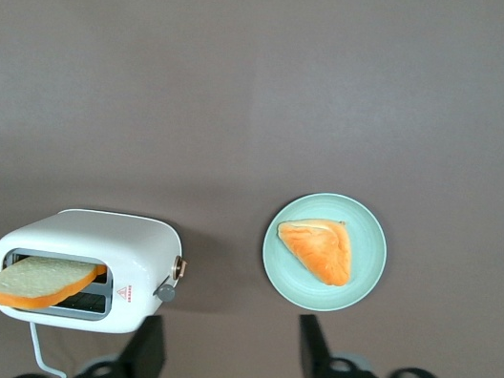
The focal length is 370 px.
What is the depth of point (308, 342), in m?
0.122
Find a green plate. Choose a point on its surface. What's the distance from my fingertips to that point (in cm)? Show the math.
Where the fingertips would meet: pixel (233, 322), depth ≈ 15.5 cm
Green plate: pixel (292, 280), depth ≈ 61.8 cm
Forward = object depth − fingertip depth = 61.8 − 15.5 = 46.3 cm
Right of the fingertips ≈ 6.9 cm
Down from the fingertips ≈ 8.9 cm
Distance = √(forward² + right² + down²) = √(46.3² + 6.9² + 8.9²) = 47.6 cm
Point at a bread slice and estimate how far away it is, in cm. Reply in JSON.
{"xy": [35, 283], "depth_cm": 43.4}
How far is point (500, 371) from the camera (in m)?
0.632
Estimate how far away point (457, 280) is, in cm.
61.3
